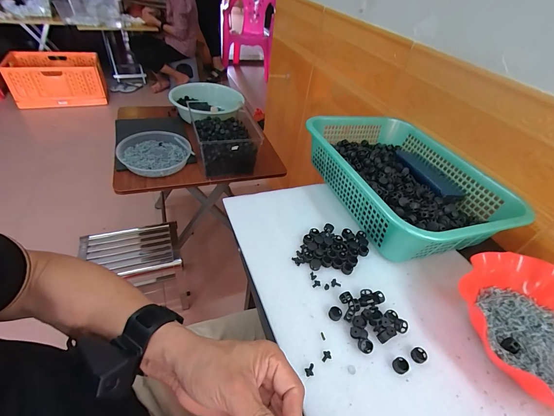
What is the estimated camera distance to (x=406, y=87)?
2.387 feet

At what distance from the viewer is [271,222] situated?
1.637ft

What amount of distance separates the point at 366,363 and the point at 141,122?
1201 millimetres

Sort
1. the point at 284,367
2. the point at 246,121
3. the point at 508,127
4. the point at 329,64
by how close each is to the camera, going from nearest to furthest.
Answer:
the point at 284,367 → the point at 508,127 → the point at 246,121 → the point at 329,64

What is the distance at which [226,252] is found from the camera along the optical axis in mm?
1316

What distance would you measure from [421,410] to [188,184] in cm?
80.8

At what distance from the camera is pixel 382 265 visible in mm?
458

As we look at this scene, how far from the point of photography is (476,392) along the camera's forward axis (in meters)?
0.333

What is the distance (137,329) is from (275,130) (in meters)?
1.453

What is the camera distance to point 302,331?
358 millimetres

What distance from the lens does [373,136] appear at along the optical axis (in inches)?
28.23

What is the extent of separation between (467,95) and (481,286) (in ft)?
1.315

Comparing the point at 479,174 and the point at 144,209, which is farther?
the point at 144,209

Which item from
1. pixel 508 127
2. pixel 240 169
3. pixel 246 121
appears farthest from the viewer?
pixel 246 121

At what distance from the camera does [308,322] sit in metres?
0.370

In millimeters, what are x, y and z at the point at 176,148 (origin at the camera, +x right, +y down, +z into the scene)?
(-371, -218, 1016)

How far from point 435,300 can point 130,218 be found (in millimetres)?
1849

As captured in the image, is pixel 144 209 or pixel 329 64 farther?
pixel 144 209

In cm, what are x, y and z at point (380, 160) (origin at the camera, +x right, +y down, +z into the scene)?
(23.0, -10.7, 61.3)

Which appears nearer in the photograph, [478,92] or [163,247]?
[478,92]

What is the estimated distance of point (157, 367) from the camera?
0.870ft

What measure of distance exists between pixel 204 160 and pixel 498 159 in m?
0.762

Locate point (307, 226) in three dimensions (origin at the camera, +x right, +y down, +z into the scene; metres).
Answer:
(0.055, 0.034, 0.494)
